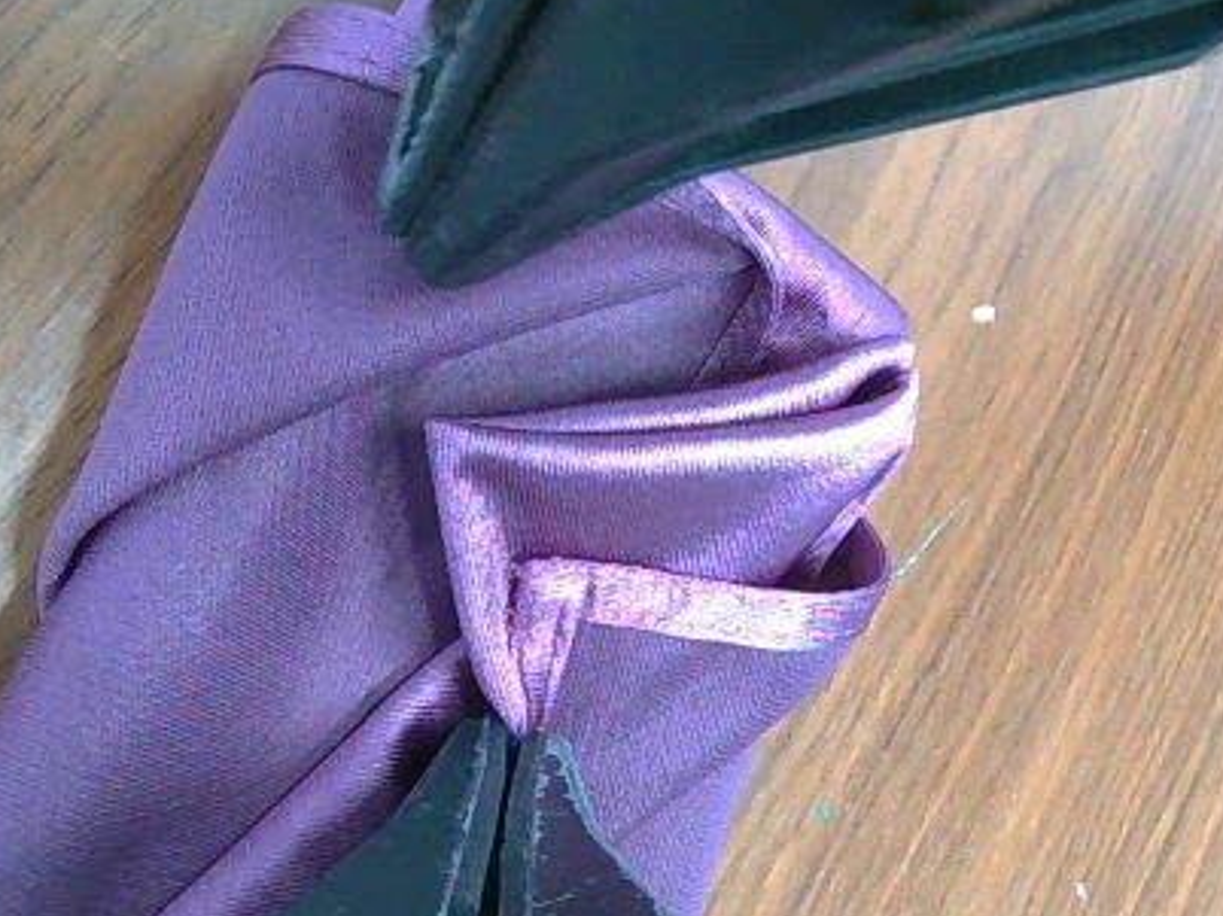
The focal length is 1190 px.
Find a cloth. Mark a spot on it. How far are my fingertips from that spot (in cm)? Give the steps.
Where the fingertips would meet: pixel (510, 757), depth ≈ 14.8 cm
Cloth: pixel (561, 491), depth ≈ 14.0 cm
Ahead = object depth − fingertip depth = 14.0 − 14.8 = -0.8 cm
Right of the fingertips ≈ 0.6 cm
Down from the fingertips ≈ -3.3 cm
Total distance = √(ahead² + right² + down²) = √((-0.8)² + 0.6² + (-3.3)²) = 3.4 cm
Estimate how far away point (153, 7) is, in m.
0.14
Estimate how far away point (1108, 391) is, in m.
0.23
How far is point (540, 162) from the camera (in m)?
0.10
